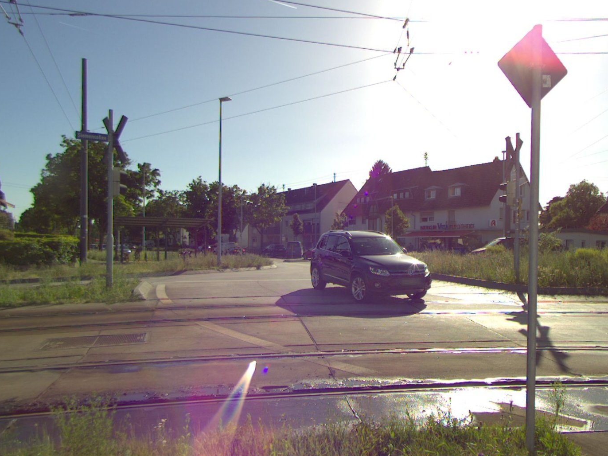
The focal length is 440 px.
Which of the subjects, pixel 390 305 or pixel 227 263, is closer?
pixel 390 305

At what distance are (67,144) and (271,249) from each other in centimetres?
2428

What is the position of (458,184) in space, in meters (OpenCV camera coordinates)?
(17.75, -4.79, 48.85)

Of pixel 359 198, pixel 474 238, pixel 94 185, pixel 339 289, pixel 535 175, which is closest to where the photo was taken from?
pixel 535 175

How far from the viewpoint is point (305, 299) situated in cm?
1022

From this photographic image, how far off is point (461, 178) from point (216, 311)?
47010 mm

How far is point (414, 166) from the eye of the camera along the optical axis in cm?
6074

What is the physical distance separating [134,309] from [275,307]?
2.85 metres

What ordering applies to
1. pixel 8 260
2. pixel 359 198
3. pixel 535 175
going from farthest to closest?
pixel 359 198 → pixel 8 260 → pixel 535 175

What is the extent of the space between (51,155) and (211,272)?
1248 inches

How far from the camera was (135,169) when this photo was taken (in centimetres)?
4682

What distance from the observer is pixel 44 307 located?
9290 mm

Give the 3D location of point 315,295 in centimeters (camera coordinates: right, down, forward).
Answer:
(31, 164, 1103)

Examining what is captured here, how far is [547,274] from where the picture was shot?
40.0 ft

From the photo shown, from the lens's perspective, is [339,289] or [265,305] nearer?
[265,305]

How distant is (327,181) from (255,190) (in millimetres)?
15943

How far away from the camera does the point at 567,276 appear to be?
1239 centimetres

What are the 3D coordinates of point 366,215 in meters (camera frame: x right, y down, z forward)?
(8.87, -1.69, 60.79)

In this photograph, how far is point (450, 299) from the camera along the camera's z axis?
10.0 m

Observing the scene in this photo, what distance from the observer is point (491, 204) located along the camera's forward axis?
45.0m

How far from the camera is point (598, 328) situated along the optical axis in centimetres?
693

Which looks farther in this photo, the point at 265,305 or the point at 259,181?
the point at 259,181

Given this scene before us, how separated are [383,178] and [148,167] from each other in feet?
108
